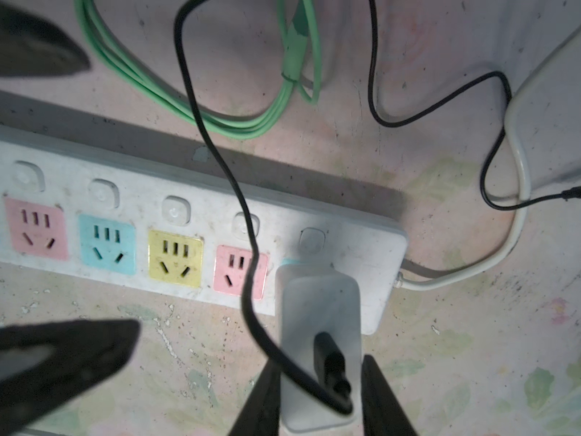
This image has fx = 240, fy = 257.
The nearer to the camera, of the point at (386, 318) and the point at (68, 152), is the point at (68, 152).
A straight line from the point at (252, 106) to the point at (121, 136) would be 0.090 m long.
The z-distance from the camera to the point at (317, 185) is 0.174 m.
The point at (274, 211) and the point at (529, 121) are 0.175 m apart.
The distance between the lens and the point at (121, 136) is 0.180 m.
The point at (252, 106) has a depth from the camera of 0.165 m.
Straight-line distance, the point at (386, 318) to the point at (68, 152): 0.241 m.
